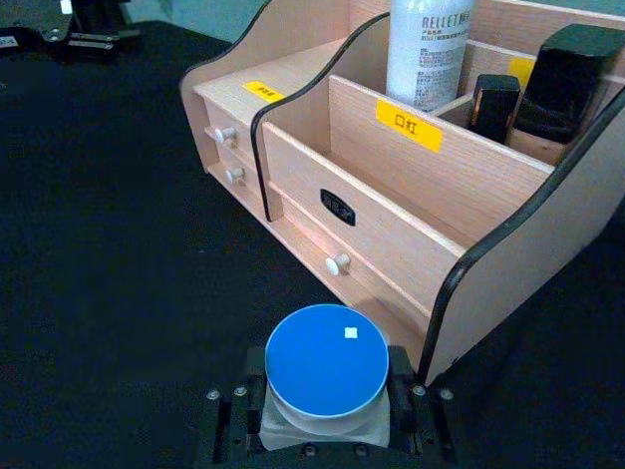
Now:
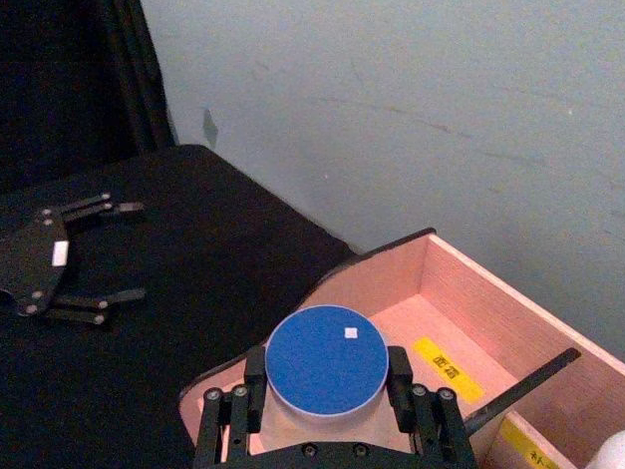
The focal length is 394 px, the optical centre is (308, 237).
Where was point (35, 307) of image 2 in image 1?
[57, 38]
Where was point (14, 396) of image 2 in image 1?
[39, 163]
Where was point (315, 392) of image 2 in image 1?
moved
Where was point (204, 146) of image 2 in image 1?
[160, 19]
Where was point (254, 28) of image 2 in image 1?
out of view
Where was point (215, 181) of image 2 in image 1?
[177, 39]
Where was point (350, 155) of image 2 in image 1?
out of view
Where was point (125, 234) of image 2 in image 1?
[102, 77]
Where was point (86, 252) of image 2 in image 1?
[70, 90]
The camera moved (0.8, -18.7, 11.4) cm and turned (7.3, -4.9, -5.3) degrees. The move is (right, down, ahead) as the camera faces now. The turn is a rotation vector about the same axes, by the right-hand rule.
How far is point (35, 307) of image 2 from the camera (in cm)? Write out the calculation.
Same point in image 1: (57, 38)
Lens distortion: small
Corrected for the turn = (57, 38) rotated by (-7.3, 4.9, 5.3) degrees = (129, 87)
Disparity in y = 87 - 307 = -220 px
Pixels from centre = 87 - 237 = -150 px
Depth = (focal length · move down - pixels from centre · move ahead) / disparity = (394 · (-18.7) - (-150) · 11.4) / (-220) = (-7367.8 - (-1710)) / (-220) = -5657.8 / (-220) = 25.7 cm
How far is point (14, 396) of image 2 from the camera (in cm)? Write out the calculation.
Same point in image 1: (39, 163)
Lens distortion: small
Corrected for the turn = (39, 163) rotated by (-7.3, 4.9, 5.3) degrees = (95, 195)
Disparity in y = 195 - 396 = -201 px
Pixels from centre = 195 - 237 = -42 px
Depth = (focal length · move down - pixels from centre · move ahead) / disparity = (394 · (-18.7) - (-42) · 11.4) / (-201) = (-7367.8 - (-478.8)) / (-201) = -6889 / (-201) = 34.3 cm
